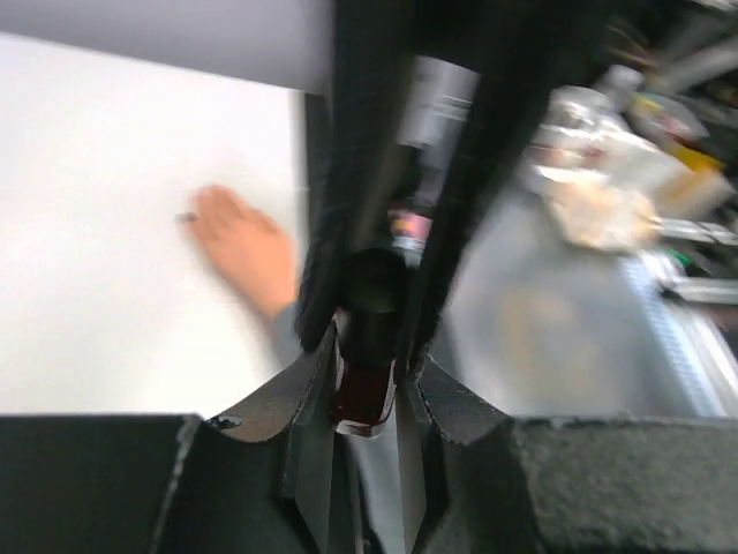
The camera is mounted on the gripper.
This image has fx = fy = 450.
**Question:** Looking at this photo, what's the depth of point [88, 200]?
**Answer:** Around 19.0 inches

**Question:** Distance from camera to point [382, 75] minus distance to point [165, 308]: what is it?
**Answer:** Around -14.8 inches

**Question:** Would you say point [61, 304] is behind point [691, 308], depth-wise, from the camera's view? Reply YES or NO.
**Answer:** NO

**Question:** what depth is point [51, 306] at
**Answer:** Around 16.2 inches

